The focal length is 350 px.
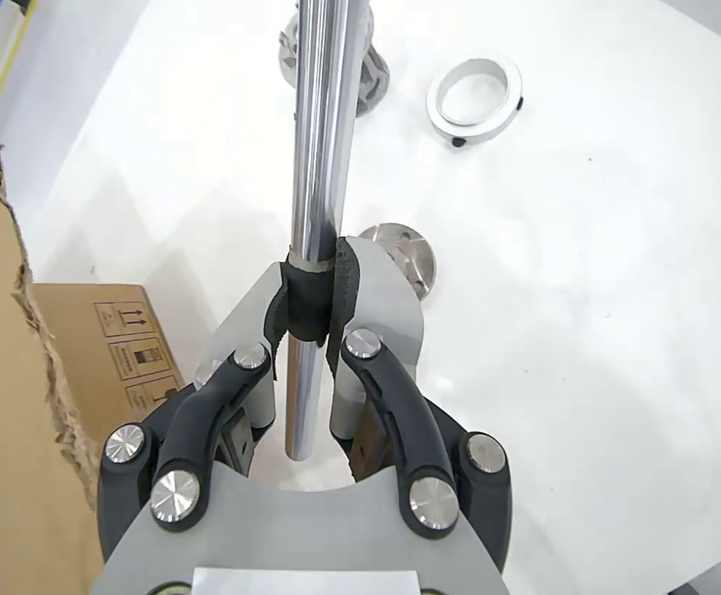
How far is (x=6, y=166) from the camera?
5.430 feet

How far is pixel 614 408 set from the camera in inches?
7.48

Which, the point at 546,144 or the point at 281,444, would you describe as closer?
the point at 546,144

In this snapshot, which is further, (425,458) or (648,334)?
(648,334)

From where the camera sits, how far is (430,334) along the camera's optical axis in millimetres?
221

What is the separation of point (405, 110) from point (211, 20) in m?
0.22

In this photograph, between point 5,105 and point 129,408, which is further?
point 5,105

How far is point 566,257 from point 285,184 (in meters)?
0.19

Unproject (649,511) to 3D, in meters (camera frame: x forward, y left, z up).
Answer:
(0.186, -0.141, -0.105)

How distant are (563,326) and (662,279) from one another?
51 millimetres

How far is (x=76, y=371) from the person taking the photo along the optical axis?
224 millimetres

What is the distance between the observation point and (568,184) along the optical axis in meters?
0.19

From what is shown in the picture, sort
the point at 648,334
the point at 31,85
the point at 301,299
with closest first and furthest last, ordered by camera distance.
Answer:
the point at 301,299, the point at 648,334, the point at 31,85

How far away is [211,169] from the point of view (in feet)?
0.93

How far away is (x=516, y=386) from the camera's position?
0.21 metres

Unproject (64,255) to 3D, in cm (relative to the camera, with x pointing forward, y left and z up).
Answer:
(37.4, 35.7, 4.7)

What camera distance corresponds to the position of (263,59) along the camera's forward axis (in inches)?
10.15

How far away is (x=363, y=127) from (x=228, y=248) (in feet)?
0.47

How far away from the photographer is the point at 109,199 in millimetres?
339

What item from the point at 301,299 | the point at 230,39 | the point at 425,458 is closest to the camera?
the point at 425,458

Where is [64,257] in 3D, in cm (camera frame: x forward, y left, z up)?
(37.5, 35.9, 4.4)

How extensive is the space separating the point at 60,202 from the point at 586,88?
0.53 metres

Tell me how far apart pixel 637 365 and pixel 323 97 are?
0.640 feet
